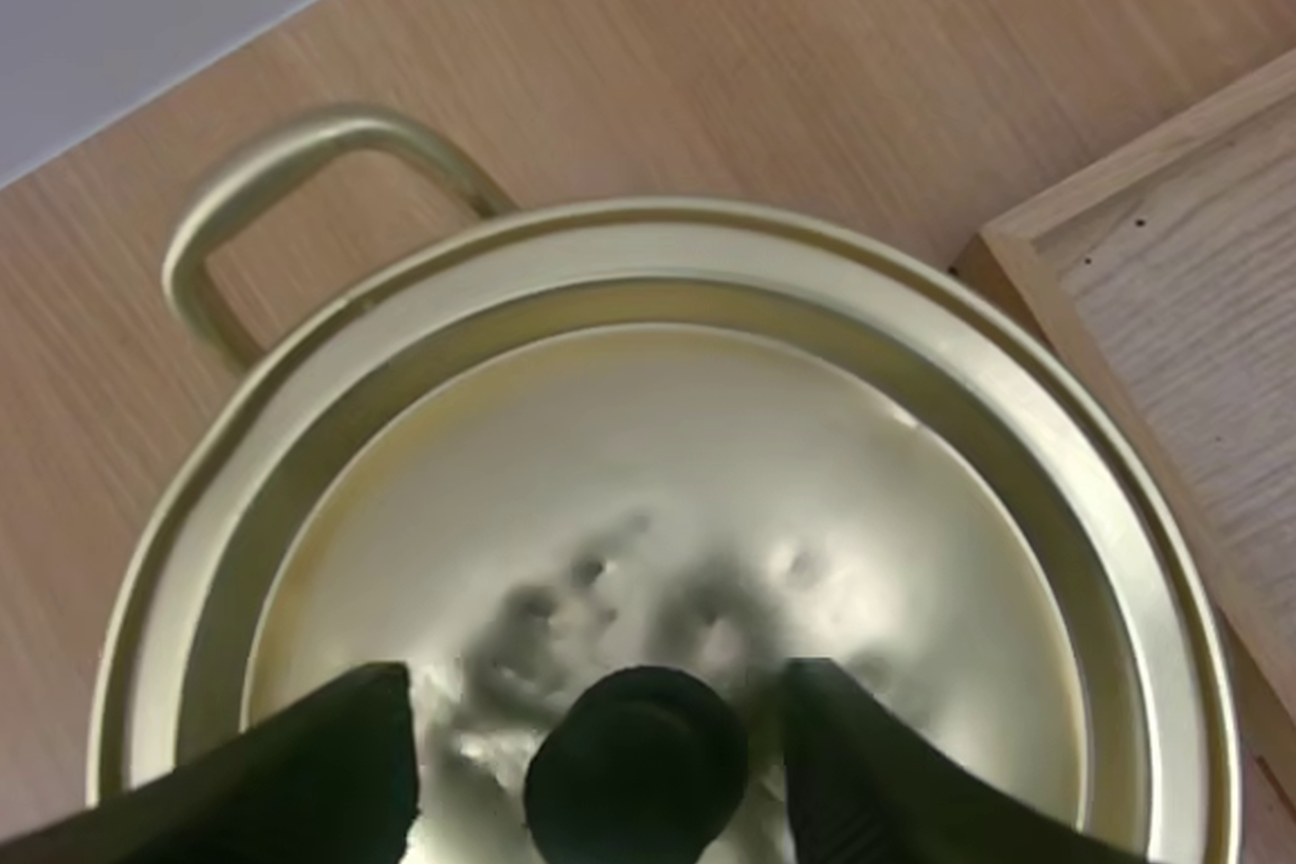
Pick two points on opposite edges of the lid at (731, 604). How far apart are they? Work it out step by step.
Real size ≈ 16.7 cm
Endpoints: (118, 610), (1205, 601)
Size in pixels = √((1205 − 118)² + (610 − 601)²) = 1087 px
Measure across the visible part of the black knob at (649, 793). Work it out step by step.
Real size ≈ 2.4 cm
Endpoints: (561, 723), (708, 841)
Size in pixels = √((708 − 561)² + (841 − 723)²) = 189 px
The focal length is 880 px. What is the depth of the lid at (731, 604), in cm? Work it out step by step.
Depth = focal length × real size ÷ size in pixels = 880 × 16.7 ÷ 1087 = 13.5 cm
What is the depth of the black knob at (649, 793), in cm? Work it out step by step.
Depth = focal length × real size ÷ size in pixels = 880 × 2.4 ÷ 189 = 11.2 cm
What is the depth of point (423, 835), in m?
0.132
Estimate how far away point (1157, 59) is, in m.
0.211
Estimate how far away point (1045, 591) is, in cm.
13.4
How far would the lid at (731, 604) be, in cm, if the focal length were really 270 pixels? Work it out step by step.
Depth = focal length × real size ÷ size in pixels = 270 × 16.7 ÷ 1087 = 4.1 cm
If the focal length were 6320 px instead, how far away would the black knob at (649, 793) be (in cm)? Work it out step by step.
Depth = focal length × real size ÷ size in pixels = 6320 × 2.4 ÷ 189 = 80.3 cm
